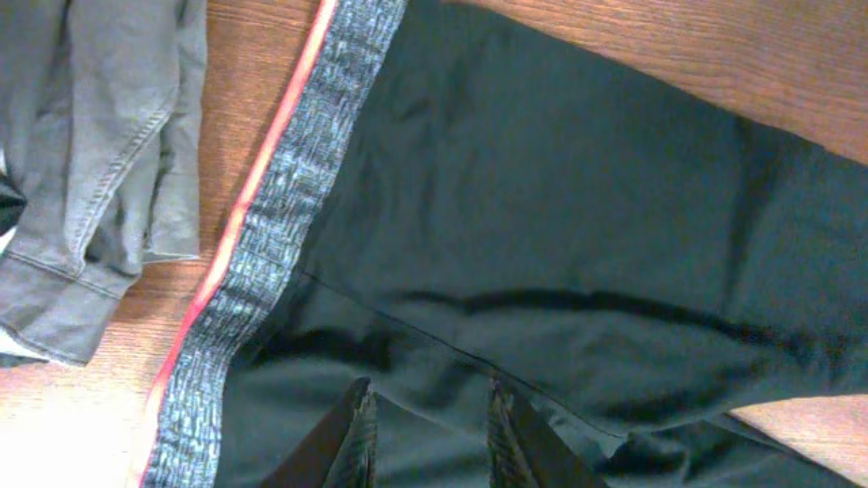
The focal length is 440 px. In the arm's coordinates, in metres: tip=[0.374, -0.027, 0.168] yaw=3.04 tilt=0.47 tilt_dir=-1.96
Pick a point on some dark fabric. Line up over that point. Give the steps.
Dark fabric: at (570, 204)
Spot straight below the gripper: (392, 296)
Error right in the picture ≈ 0.115 m
Error up in the picture ≈ 0.060 m
Picture right, in the arm's axes = (cos(yaw), sin(yaw)) = (cos(3.04), sin(3.04)) = (-0.995, 0.101)
Picture up, in the arm's axes = (-sin(yaw), cos(yaw)) = (-0.101, -0.995)
Move = error right * picture right + error up * picture up = 0.115 * (-0.995, 0.101) + 0.060 * (-0.101, -0.995) = (-0.120, -0.048) m
New position = tip + move = (0.374, -0.027) + (-0.120, -0.048) = (0.254, -0.075) m
Distance to move = sqrt((-0.120)^2 + (-0.048)^2) = 0.129 m
Lined up before moving (within 0.02 m)? 0.129 >= 0.02, so no
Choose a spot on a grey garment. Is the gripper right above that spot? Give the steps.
Grey garment: at (95, 163)
Spot straight below the gripper: (392, 296)
Error right in the picture ≈ -0.142 m
Error up in the picture ≈ 0.069 m
Picture right, in the arm's axes = (cos(yaw), sin(yaw)) = (cos(3.04), sin(3.04)) = (-0.995, 0.101)
Picture up, in the arm's axes = (-sin(yaw), cos(yaw)) = (-0.101, -0.995)
Move = error right * picture right + error up * picture up = -0.142 * (-0.995, 0.101) + 0.069 * (-0.101, -0.995) = (0.134, -0.083) m
New position = tip + move = (0.374, -0.027) + (0.134, -0.083) = (0.508, -0.110) m
Distance to move = sqrt(0.134^2 + (-0.083)^2) = 0.158 m
Lined up (within 0.02 m)? 0.158 >= 0.02, so no
